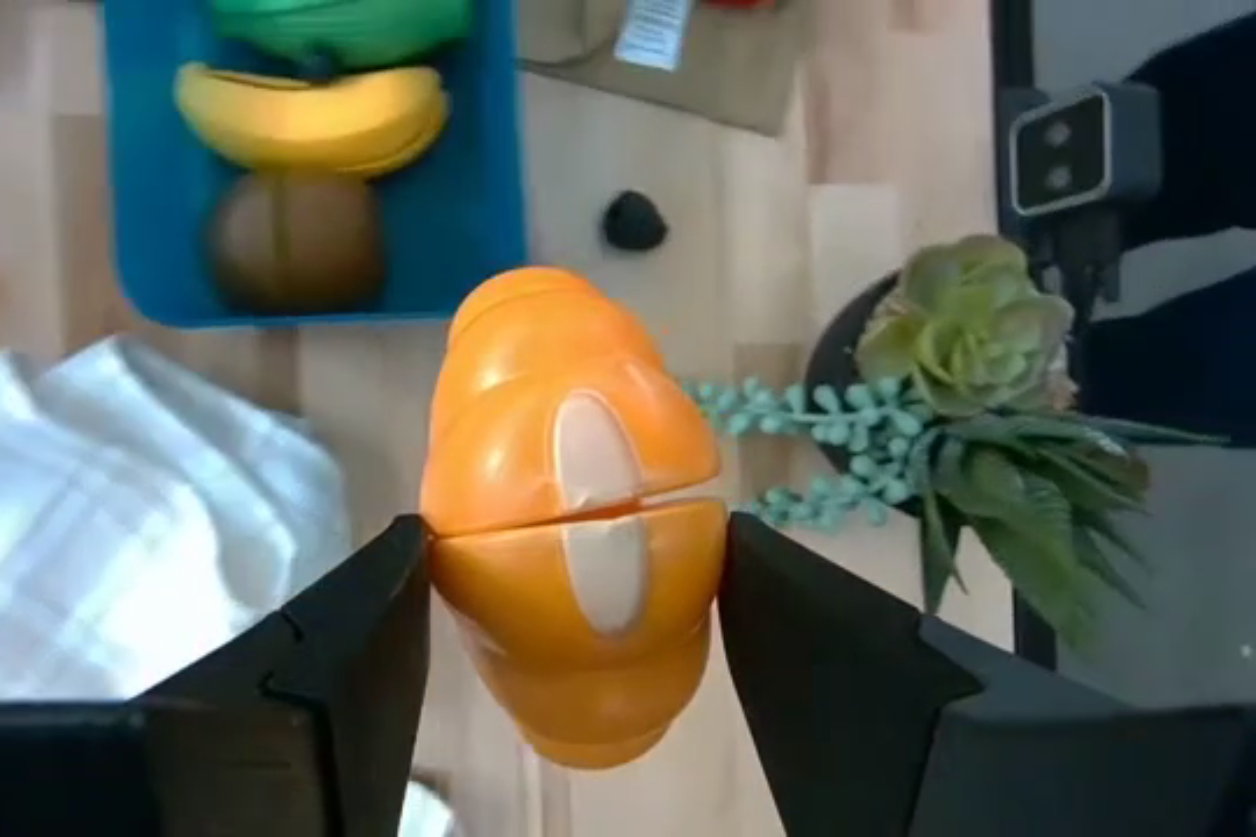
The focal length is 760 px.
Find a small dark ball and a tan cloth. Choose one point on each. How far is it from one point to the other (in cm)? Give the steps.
Small dark ball: pixel (636, 229), depth ≈ 30.3 cm
Tan cloth: pixel (729, 84), depth ≈ 32.1 cm
Offset across the image ≈ 7.9 cm
Depth offset = 32.1 − 30.3 = 1.8 cm
Straight-line distance = √(offset across the image² + depth offset²) = √(7.9² + 1.8²) = 8.1 cm
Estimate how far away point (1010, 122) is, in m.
0.340
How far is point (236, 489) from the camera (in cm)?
26.6
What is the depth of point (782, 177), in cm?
32.8
